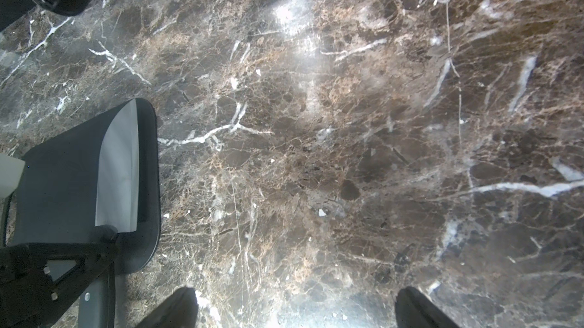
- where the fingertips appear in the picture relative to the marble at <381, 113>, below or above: below
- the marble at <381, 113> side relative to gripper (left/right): right
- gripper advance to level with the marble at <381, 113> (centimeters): 13
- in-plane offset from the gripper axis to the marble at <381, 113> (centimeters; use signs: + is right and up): (8, 4)
